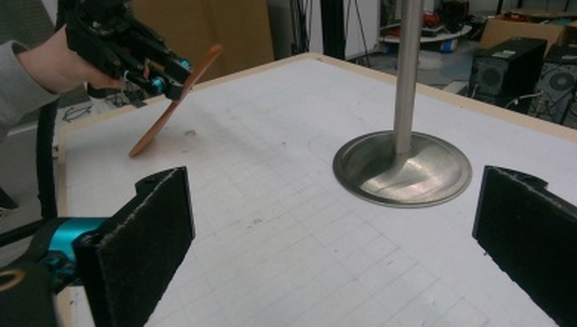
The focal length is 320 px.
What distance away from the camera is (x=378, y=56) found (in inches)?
111.50

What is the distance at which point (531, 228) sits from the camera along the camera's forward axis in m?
0.07

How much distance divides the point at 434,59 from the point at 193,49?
1867 millimetres

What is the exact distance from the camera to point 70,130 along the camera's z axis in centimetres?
55.8

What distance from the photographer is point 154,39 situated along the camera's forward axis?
0.39 metres

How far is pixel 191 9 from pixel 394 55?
1811 mm

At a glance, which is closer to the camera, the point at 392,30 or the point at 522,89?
the point at 522,89

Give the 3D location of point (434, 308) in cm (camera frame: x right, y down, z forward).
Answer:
(9.9, 9.9, 21.4)

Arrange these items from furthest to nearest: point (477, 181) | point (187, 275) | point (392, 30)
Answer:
1. point (392, 30)
2. point (477, 181)
3. point (187, 275)

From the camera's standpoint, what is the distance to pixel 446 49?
8.860 ft

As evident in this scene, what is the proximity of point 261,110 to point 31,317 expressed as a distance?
496 mm

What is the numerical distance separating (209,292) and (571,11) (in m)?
3.48

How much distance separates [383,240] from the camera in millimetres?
269

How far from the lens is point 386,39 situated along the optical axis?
281.5 cm

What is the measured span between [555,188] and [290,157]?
27.2cm

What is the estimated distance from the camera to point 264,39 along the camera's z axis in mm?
2023

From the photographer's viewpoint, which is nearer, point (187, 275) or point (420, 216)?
point (187, 275)

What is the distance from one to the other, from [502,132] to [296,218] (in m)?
0.28

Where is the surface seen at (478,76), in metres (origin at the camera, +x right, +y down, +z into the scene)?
(0.918, -0.421, 1.520)

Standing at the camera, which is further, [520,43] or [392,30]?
[392,30]

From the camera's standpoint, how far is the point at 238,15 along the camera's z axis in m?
1.89

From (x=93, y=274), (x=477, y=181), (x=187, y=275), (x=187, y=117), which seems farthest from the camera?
(x=187, y=117)

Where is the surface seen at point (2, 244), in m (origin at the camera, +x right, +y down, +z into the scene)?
(-1.144, 0.326, 1.311)
